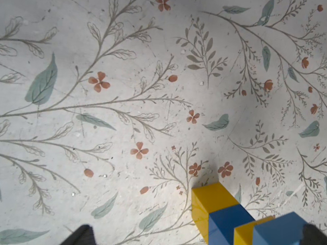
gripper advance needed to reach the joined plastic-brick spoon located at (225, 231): 52 millimetres
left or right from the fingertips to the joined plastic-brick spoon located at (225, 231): right
